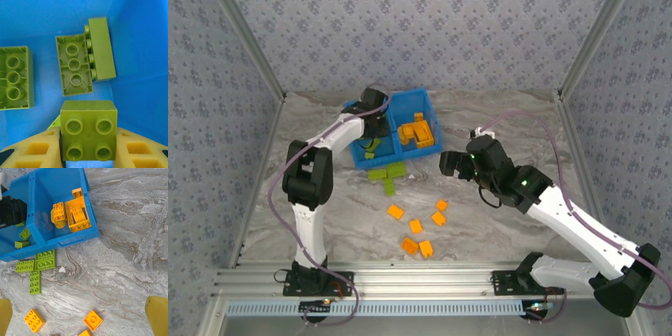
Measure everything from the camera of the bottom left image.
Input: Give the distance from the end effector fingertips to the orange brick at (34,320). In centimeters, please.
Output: 29.8 cm
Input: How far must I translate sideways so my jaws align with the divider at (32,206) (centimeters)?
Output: left: 11.6 cm
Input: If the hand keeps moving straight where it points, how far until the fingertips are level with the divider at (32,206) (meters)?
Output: 0.300 m
